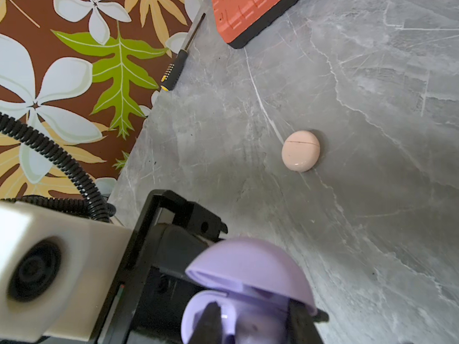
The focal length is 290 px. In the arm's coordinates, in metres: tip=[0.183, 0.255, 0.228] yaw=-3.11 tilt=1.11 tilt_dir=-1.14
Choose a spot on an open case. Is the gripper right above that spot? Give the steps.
Open case: at (252, 261)
Going straight down, the gripper lands at: (253, 318)
Gap right in the image ≈ 0.004 m
Gap up in the image ≈ 0.016 m
Image right, in the arm's axes = (cos(yaw), sin(yaw)) = (cos(-3.11), sin(-3.11)) = (-1.000, -0.032)
Image up, in the arm's axes = (-sin(yaw), cos(yaw)) = (0.032, -1.000)
Move = gap right · image right + gap up · image up = 0.004 · (-1.000, -0.032) + 0.016 · (0.032, -1.000) = (-0.003, -0.016) m
Goal = tip + move = (0.183, 0.255) + (-0.003, -0.016) = (0.180, 0.239) m
Distance to move = √((-0.003)² + (-0.016)²) = 0.016 m
Lined up (within 0.02 m)? 0.016 < 0.02, so yes
